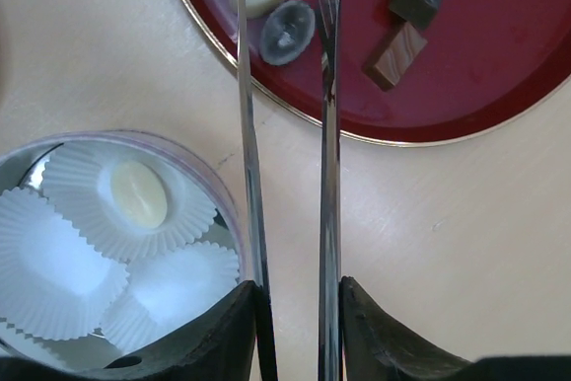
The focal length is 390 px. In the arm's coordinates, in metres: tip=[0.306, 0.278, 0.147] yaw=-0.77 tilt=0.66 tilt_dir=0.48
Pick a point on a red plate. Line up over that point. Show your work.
Red plate: at (498, 53)
Going straight down, the gripper lands at: (263, 224)
Offset right in the picture ≈ 0.159 m
Offset up in the picture ≈ 0.108 m
Picture right, in the arm's axes = (cos(yaw), sin(yaw)) = (cos(-0.77), sin(-0.77)) = (0.718, -0.696)
Picture up, in the arm's axes = (-sin(yaw), cos(yaw)) = (0.696, 0.718)
Move = offset right × picture right + offset up × picture up = 0.159 × (0.718, -0.696) + 0.108 × (0.696, 0.718) = (0.189, -0.033) m
New position = tip + move = (0.306, 0.278) + (0.189, -0.033) = (0.495, 0.245) m
Length of the move = √(0.189² + (-0.033)²) = 0.192 m
Lined up already (within 0.02 m)? 0.192 ≥ 0.02, so no
